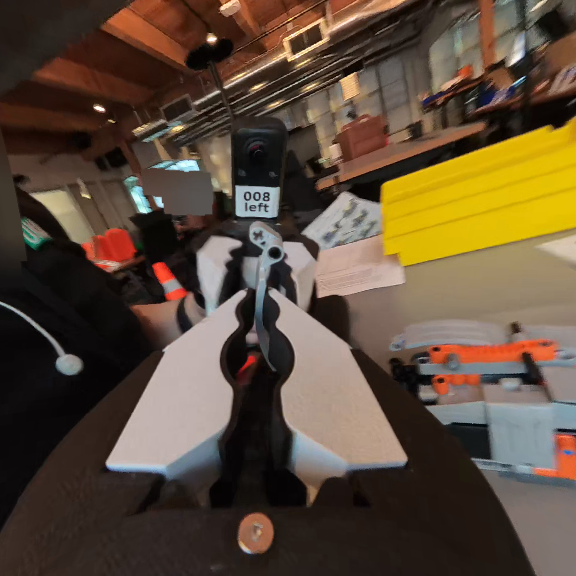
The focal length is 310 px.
Between the spot at (128, 383) and the spot at (179, 276), the one that lies farther from the camera is the spot at (179, 276).
The camera sees the spot at (560, 506) at a depth of 6.0 inches.
The depth of the spot at (306, 186) is 80.2 inches.
The z-distance from the camera to the spot at (229, 271) is 7.0 inches.
For the spot at (128, 365) versus the spot at (247, 487), closer to the camera is the spot at (247, 487).
